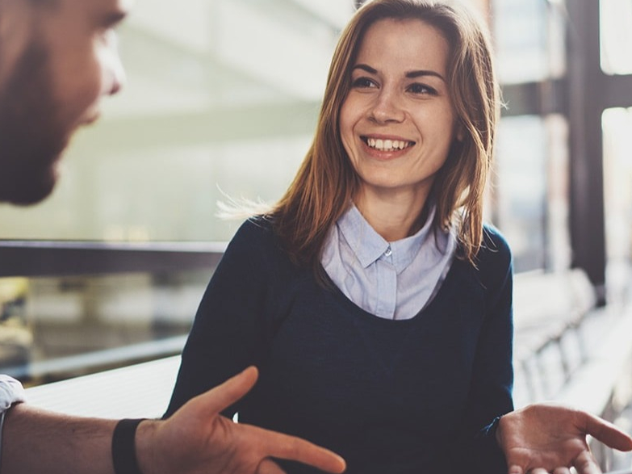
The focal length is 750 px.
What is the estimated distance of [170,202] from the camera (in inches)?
126

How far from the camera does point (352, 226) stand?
1.28 meters

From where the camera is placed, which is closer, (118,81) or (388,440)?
(118,81)

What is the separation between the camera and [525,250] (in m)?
7.34

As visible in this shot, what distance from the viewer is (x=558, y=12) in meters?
7.88

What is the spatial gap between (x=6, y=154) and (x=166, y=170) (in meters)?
2.73

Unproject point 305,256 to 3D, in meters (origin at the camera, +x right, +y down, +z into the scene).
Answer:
(-0.02, 0.03, 1.19)

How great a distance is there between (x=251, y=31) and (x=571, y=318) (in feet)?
9.47

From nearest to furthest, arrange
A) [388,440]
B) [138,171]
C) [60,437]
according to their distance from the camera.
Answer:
[60,437] < [388,440] < [138,171]

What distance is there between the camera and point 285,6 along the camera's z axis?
3.79 m

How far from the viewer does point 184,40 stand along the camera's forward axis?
324cm

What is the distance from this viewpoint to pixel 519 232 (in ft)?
23.9

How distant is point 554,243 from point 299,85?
16.5 feet

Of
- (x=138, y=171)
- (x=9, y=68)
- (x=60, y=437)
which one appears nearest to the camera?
(x=9, y=68)

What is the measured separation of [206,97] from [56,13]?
9.71ft

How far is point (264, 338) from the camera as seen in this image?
1174mm

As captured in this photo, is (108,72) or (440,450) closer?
(108,72)

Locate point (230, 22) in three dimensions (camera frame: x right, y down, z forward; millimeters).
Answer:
(-399, -999, 3480)

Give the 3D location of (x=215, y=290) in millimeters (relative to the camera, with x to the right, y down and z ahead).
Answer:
(-151, 80, 1118)

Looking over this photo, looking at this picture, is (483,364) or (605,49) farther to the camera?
(605,49)

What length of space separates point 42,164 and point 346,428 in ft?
2.48

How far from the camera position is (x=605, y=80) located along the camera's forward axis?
795 cm

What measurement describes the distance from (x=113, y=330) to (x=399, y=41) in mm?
3343
